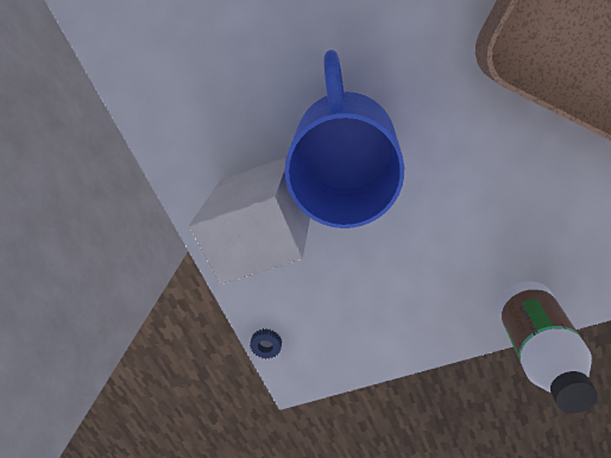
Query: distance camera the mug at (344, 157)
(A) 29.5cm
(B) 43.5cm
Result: B
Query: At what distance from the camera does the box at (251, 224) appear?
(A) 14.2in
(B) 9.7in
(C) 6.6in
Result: A
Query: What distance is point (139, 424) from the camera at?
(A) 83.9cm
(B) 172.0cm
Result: B
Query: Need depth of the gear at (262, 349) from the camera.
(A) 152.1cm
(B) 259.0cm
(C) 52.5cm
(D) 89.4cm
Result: C
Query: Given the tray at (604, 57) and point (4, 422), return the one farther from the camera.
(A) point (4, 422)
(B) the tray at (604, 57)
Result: A
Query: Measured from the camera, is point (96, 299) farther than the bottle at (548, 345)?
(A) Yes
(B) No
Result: A
